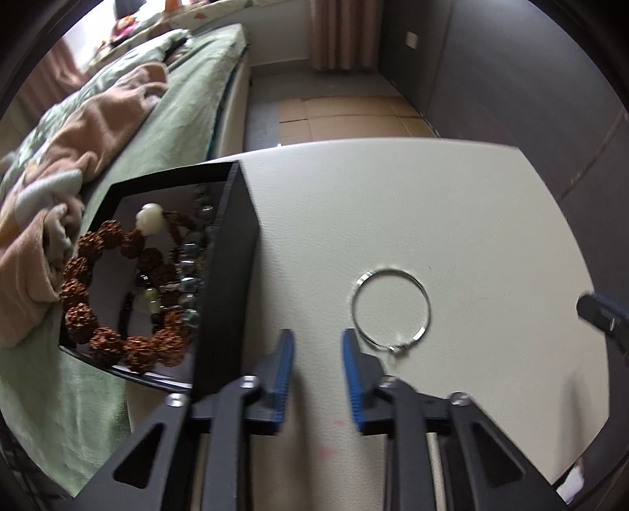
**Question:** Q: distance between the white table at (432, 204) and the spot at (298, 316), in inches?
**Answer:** About 5.2 in.

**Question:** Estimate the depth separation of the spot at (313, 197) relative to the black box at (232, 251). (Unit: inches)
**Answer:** About 2.4 in.

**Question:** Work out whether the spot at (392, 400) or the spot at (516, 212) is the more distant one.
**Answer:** The spot at (516, 212).

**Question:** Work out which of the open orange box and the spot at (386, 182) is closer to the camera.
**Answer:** I don't see the open orange box anywhere in the frame.

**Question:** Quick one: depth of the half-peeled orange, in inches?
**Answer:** I can't answer that: there isn't a half-peeled orange in the photo.

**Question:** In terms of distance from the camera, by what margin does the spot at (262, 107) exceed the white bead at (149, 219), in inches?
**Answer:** About 34.1 in.

